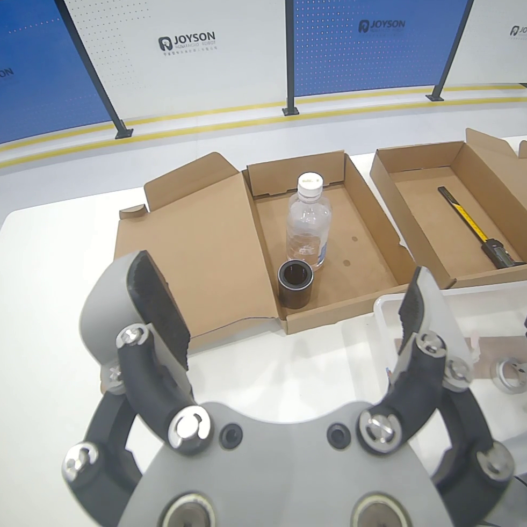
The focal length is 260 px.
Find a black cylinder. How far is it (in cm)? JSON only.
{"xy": [295, 282], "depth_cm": 39.0}
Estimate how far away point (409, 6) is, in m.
1.841
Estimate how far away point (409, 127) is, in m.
2.176
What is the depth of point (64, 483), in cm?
28.6
